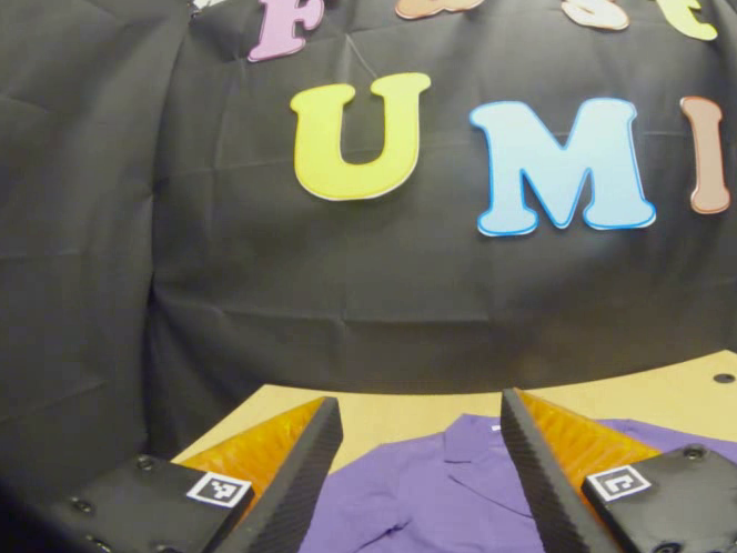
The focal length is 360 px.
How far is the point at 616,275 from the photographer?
2.052 feet

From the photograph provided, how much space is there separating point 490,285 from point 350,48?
2.611ft

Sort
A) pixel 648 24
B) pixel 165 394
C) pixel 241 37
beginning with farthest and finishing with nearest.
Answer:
pixel 165 394 > pixel 241 37 > pixel 648 24

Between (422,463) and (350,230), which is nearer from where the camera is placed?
(422,463)

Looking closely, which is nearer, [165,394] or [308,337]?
[308,337]

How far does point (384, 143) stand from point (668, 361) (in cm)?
93.5

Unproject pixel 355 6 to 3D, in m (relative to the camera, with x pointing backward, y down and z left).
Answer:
(-0.767, -0.901, 0.077)

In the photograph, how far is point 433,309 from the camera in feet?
2.46

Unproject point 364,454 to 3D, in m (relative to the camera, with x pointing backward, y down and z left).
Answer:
(-0.522, 0.336, 0.017)

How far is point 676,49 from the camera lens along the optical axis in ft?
1.55

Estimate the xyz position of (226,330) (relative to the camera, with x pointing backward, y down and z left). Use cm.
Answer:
(-92.4, 17.6, 39.4)

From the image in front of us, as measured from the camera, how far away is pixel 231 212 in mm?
889

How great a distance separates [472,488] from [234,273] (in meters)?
0.77

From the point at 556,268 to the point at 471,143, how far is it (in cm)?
35.9

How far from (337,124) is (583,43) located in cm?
68.0

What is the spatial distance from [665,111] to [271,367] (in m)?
1.24

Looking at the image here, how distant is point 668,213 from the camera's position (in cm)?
57.1

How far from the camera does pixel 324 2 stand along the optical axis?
0.80 m

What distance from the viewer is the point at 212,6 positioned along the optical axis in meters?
0.91

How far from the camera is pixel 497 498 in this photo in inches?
14.93

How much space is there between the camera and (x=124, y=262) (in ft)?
2.99

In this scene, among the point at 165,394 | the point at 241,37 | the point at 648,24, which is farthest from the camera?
the point at 165,394

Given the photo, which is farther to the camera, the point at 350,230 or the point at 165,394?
the point at 165,394
